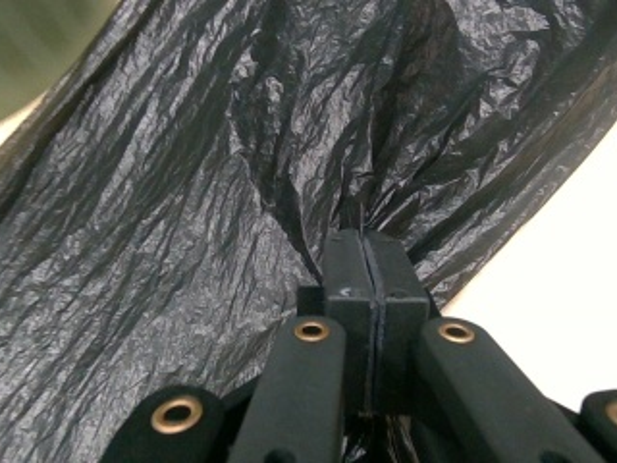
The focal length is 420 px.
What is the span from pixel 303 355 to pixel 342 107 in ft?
0.33

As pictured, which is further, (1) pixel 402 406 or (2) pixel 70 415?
(2) pixel 70 415

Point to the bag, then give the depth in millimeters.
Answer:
[147,240], 136 millimeters

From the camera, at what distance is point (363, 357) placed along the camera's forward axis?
0.258 feet

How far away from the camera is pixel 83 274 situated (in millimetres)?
133

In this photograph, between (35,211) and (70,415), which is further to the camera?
(35,211)

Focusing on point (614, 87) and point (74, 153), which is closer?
point (614, 87)

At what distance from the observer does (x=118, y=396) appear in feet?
0.35

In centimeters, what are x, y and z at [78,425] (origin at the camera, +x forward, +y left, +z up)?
(10.4, 5.7, -4.8)

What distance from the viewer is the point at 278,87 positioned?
0.513ft

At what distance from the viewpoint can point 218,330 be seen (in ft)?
0.38

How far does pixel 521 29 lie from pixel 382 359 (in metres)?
0.14

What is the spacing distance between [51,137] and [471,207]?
0.15 m

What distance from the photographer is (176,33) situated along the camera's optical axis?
0.560 ft

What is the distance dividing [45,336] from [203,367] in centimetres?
5.2

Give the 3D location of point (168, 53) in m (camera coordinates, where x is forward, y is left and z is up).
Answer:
(0.168, 0.056, 0.071)

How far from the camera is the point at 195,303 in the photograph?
12.1cm

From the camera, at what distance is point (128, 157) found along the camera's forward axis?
0.15 m
